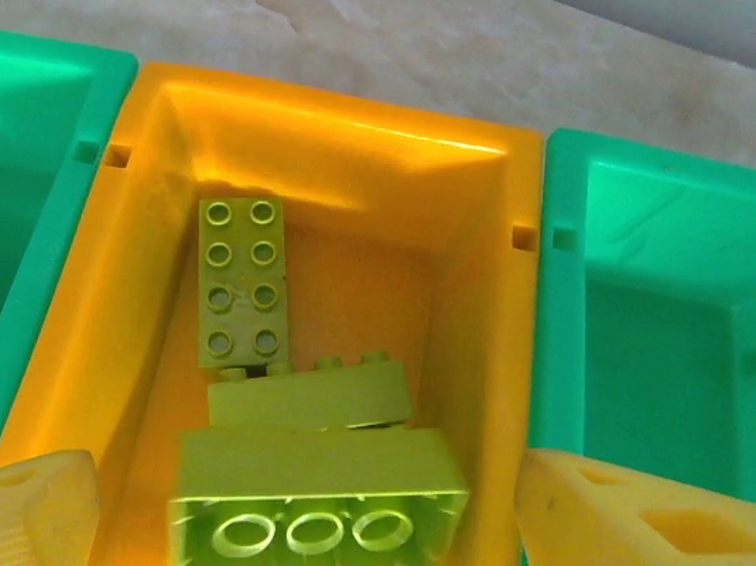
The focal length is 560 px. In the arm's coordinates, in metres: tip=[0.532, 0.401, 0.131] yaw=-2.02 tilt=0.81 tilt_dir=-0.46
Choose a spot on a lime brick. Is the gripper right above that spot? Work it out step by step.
Lime brick: at (318, 497)
Spot straight below the gripper: (305, 480)
Offset right in the image: about 0.003 m
Offset up in the image: about -0.004 m
Image right, in the arm's axes = (cos(yaw), sin(yaw)) = (cos(-2.02), sin(-2.02)) = (-0.434, -0.901)
Image up, in the arm's axes = (-sin(yaw), cos(yaw)) = (0.901, -0.434)
Move = offset right * image right + offset up * image up = 0.003 * (-0.434, -0.901) + (-0.004) * (0.901, -0.434) = (-0.005, -0.001) m
New position = tip + move = (0.532, 0.401) + (-0.005, -0.001) = (0.527, 0.400) m
Distance to move = sqrt((-0.005)^2 + (-0.001)^2) = 0.005 m
Lined up (within 0.02 m)? 0.005 < 0.02, so yes
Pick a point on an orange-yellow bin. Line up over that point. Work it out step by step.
Orange-yellow bin: at (318, 116)
Spot straight below the gripper: (305, 480)
Offset right in the image: about 0.005 m
Offset up in the image: about 0.097 m
Image right, in the arm's axes = (cos(yaw), sin(yaw)) = (cos(-2.02), sin(-2.02)) = (-0.434, -0.901)
Image up, in the arm's axes = (-sin(yaw), cos(yaw)) = (0.901, -0.434)
Move = offset right * image right + offset up * image up = 0.005 * (-0.434, -0.901) + 0.097 * (0.901, -0.434) = (0.085, -0.047) m
New position = tip + move = (0.532, 0.401) + (0.085, -0.047) = (0.617, 0.354) m
Distance to move = sqrt(0.085^2 + (-0.047)^2) = 0.097 m
Lined up before the move (within 0.02 m)? 0.097 >= 0.02, so no
